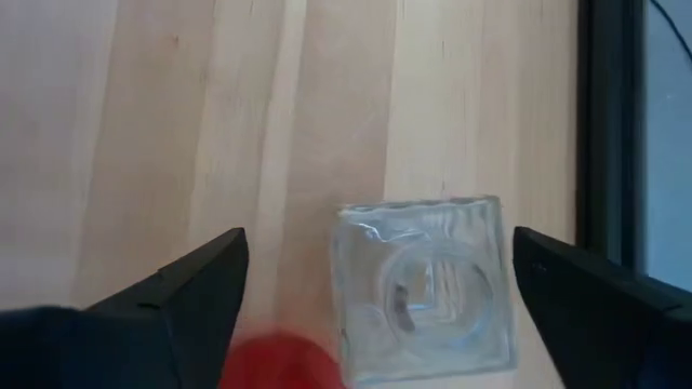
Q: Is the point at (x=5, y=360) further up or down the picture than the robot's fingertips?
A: In the picture, the point at (x=5, y=360) appears further down.
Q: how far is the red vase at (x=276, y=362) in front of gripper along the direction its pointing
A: Around 3 centimeters forward.
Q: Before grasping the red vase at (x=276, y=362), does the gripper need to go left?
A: yes
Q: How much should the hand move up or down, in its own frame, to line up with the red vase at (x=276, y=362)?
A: A correction of 7 centimeters down.
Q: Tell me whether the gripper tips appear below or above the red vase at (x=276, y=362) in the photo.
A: In the photo, the gripper tips are above the red vase at (x=276, y=362).
